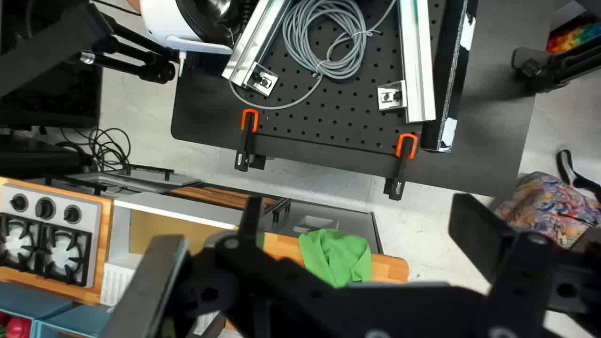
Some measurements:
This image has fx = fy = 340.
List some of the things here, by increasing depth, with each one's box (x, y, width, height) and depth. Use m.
- black tripod: [0, 2, 178, 95], 0.369 m
- black tripod: [512, 36, 89, 57], 0.494 m
- coiled grey cable: [230, 0, 166, 110], 0.548 m
- black orange clamp: [384, 133, 34, 67], 0.550 m
- black perforated board: [245, 0, 200, 154], 0.575 m
- black orange clamp: [234, 109, 32, 63], 0.598 m
- green cloth: [299, 229, 73, 59], 0.738 m
- blue bin: [32, 305, 78, 33], 0.756 m
- blue bin: [0, 282, 72, 56], 0.785 m
- colorful patterned bag: [493, 151, 108, 96], 1.005 m

